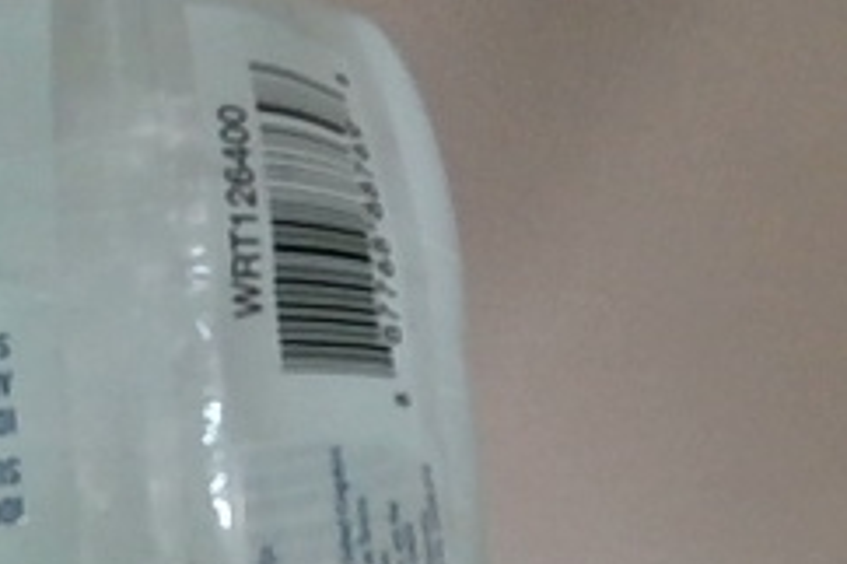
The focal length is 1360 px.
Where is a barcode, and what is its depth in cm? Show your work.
Pixel: (330, 250)
Edge pixels: (312, 79), (343, 372)
Apparent span = sqrt((343 - 312)^2 + (372 - 79)^2) = 295 px
Physical span: about 3.1 cm
Distance = focal length * physical span / apparent span = 1360 * 3.1 / 295 = 14.3 cm
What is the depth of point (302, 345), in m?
0.131
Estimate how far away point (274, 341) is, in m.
0.130
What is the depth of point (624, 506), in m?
0.373
